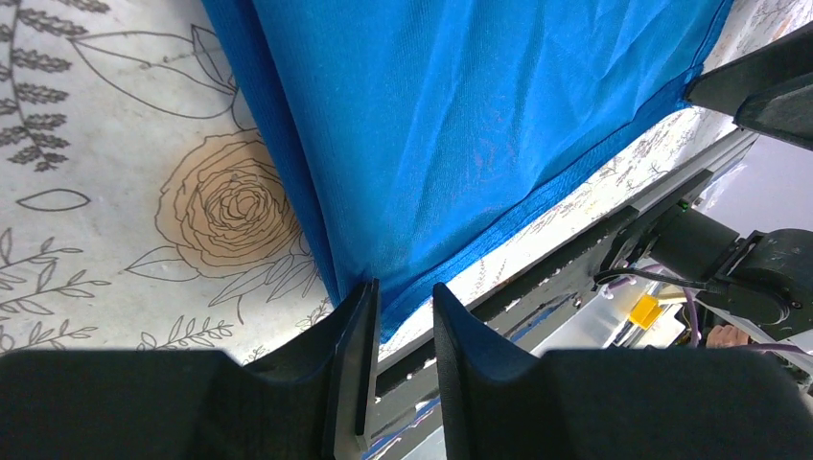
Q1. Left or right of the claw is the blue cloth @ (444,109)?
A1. Looks like right.

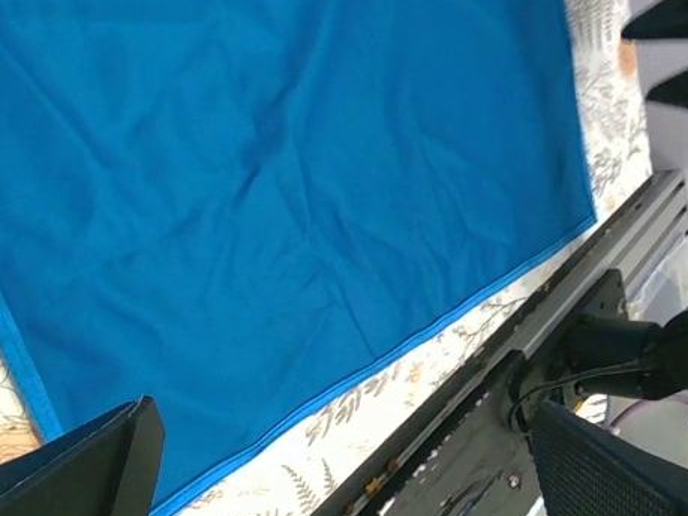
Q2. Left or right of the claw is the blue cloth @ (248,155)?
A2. Looks like left.

